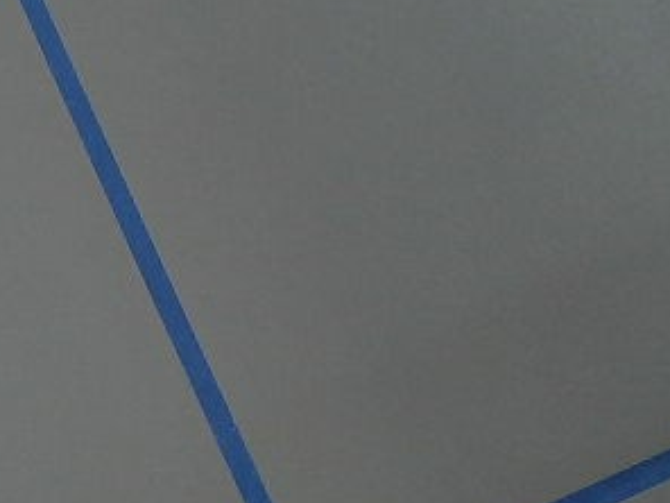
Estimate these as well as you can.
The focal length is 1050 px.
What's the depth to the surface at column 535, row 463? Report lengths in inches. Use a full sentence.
Seen from the camera, the surface at column 535, row 463 lies at a depth of 16.0 inches.
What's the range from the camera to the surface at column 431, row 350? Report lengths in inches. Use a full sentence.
The estimated depth of the surface at column 431, row 350 from the camera is 16.6 inches.
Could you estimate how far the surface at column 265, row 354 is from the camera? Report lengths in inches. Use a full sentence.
Along the camera's viewing axis, the surface at column 265, row 354 is 16.6 inches out.
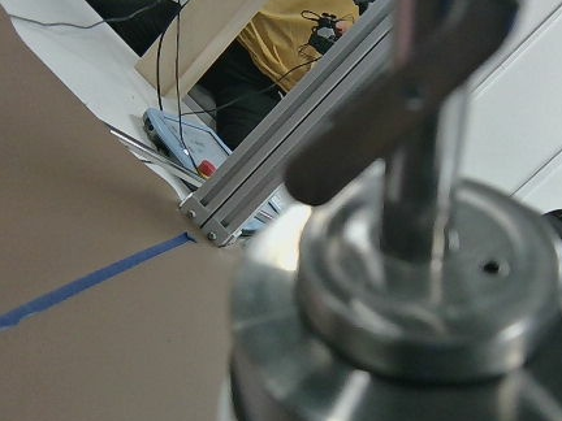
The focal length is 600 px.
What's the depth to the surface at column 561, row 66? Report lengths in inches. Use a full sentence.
Seen from the camera, the surface at column 561, row 66 lies at a depth of 89.9 inches.
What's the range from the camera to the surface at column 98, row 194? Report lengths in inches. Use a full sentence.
The estimated depth of the surface at column 98, row 194 from the camera is 22.8 inches.
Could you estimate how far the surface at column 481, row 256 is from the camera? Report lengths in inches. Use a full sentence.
Along the camera's viewing axis, the surface at column 481, row 256 is 5.0 inches out.
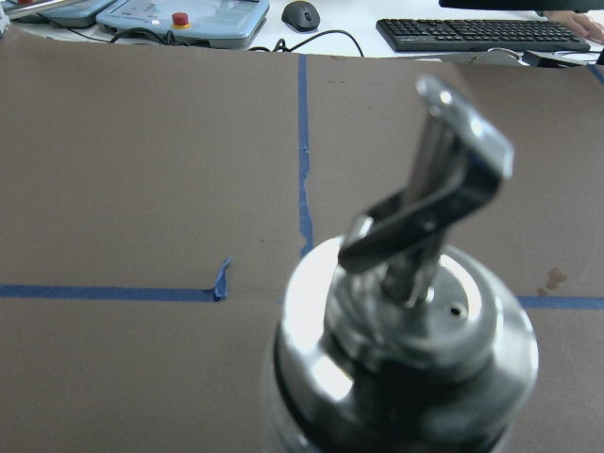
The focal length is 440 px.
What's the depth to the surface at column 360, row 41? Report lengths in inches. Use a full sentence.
Seen from the camera, the surface at column 360, row 41 lies at a depth of 34.9 inches.
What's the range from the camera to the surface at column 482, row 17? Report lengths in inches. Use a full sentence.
The estimated depth of the surface at column 482, row 17 from the camera is 40.5 inches.
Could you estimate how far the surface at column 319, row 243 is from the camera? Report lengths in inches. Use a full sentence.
Along the camera's viewing axis, the surface at column 319, row 243 is 13.1 inches out.
